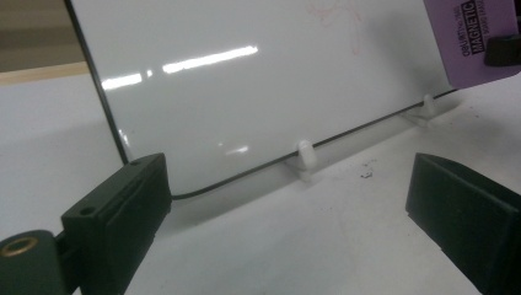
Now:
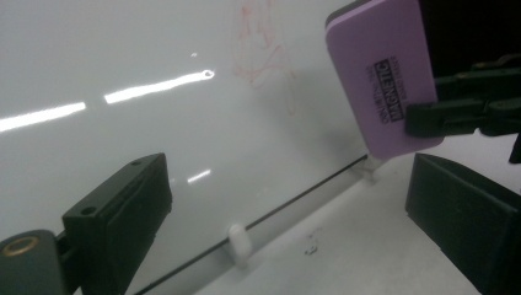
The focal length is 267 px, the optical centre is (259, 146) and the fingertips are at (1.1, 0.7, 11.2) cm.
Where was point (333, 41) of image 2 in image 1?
out of view
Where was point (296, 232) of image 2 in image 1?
[353, 161]
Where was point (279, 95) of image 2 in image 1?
[346, 34]
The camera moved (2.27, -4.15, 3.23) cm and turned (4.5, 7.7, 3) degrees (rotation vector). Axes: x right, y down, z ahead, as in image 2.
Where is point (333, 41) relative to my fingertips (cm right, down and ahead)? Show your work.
Match in image 1: out of view, so can't triangulate
Depth ≈ 15.4 cm
Right of the camera = (x - centre x) · depth / focal length = (333 - 259) · 15.4 / 267 = 4.3 cm
Down from the camera = (y - centre y) · depth / focal length = (41 - 146) · 15.4 / 267 = -6.1 cm
Offset = (right, down, depth) - fingertips = (4.3, -6.1, 15.4) - (1.1, 0.7, 11.2) = (3.2, -6.8, 4.2) cm
Between the fingers? no
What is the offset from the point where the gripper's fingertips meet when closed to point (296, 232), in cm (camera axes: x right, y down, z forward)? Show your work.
Match in image 1: (353, 161)
Lens distortion: small
Without the rotation = (353, 161) rotated by (-4.5, -7.7, -3) degrees = (316, 177)
Shift in y = 177 - 232 = -55 px
Pixels from centre = 177 - 146 = 31 px
Depth = (focal length · move down - pixels from centre · move ahead) / shift = (267 · (-4.15) - 31 · 3.23) / (-55) = (-1108.05 - 100.13) / (-55) = -1208.18 / (-55) = 22.0 cm
Right of the camera = (x - centre x) · depth / focal length = (296 - 259) · 22.0 / 267 = 3.0 cm
Down from the camera = (y - centre y) · depth / focal length = (232 - 146) · 22.0 / 267 = 7.1 cm
Offset = (right, down, depth) - fingertips = (3.0, 7.1, 22.0) - (1.1, 0.7, 11.2) = (1.9, 6.4, 10.8) cm
Between the fingers? no
